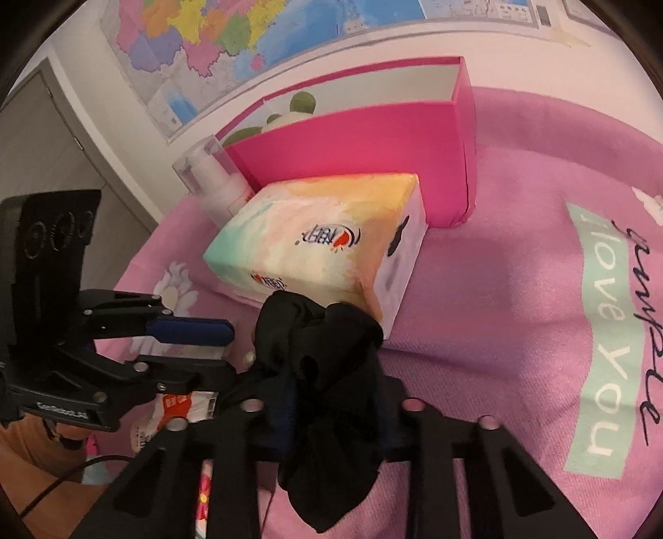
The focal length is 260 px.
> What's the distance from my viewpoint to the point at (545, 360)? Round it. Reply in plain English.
From where the picture was taken, the point at (545, 360) is about 4 inches away.
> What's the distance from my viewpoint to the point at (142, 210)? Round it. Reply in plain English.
From where the picture was taken, the point at (142, 210) is about 43 inches away.
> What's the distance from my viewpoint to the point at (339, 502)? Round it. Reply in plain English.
From where the picture was taken, the point at (339, 502) is about 3 inches away.
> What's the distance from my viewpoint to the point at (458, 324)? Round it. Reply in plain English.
From where the picture was taken, the point at (458, 324) is about 5 inches away.
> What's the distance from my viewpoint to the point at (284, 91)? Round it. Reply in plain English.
From where the picture was taken, the point at (284, 91) is about 11 inches away.
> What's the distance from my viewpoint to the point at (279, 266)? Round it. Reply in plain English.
From where the picture was taken, the point at (279, 266) is about 5 inches away.
